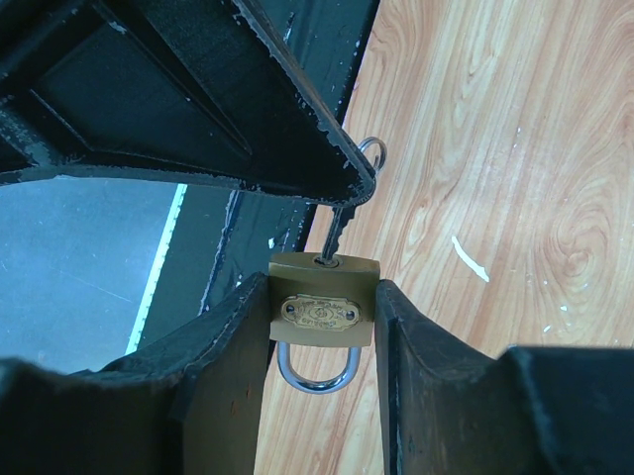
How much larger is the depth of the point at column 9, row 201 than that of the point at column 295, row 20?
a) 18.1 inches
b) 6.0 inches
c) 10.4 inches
b
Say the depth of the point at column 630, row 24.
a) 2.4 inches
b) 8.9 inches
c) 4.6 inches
b
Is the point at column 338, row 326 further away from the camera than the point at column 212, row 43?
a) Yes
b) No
a
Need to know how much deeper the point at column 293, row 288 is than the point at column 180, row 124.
1.1 inches.
